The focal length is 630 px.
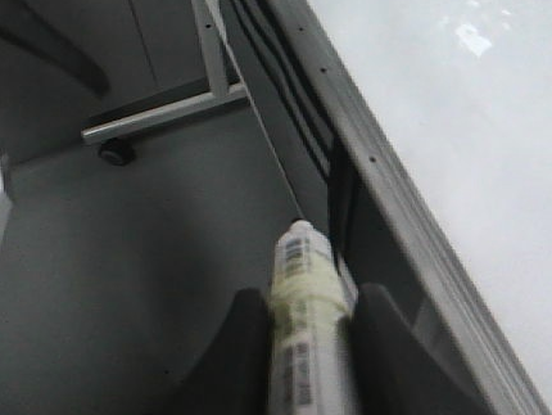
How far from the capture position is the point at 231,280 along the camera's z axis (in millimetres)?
1244

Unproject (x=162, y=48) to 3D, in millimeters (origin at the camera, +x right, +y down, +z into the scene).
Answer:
(-217, -305, 1201)

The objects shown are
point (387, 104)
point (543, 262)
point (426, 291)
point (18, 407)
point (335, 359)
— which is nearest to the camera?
point (335, 359)

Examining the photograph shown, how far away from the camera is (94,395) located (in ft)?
3.789

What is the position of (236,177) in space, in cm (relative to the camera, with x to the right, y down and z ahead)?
(-8.4, -6.4, 135.9)

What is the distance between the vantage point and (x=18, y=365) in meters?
1.195

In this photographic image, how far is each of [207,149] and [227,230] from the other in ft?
0.688

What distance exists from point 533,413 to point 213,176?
45.70 inches

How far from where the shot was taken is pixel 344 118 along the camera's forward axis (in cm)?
31.8

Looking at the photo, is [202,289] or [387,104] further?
[202,289]

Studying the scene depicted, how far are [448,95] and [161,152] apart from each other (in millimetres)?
1173

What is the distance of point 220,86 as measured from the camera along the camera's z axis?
132.1 cm

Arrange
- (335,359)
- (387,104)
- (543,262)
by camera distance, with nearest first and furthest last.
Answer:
(335,359), (543,262), (387,104)

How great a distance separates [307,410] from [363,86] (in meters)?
0.253

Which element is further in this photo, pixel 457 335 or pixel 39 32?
pixel 457 335

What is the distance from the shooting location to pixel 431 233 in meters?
0.275

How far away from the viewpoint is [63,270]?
1.285m

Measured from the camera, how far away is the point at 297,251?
0.402 feet

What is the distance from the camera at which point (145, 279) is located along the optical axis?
126.2cm

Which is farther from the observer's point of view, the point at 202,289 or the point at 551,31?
the point at 202,289

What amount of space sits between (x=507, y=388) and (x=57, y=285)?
1.153 metres

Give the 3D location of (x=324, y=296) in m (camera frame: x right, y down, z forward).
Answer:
(0.008, 0.015, 0.107)

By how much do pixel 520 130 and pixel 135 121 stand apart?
117.1cm
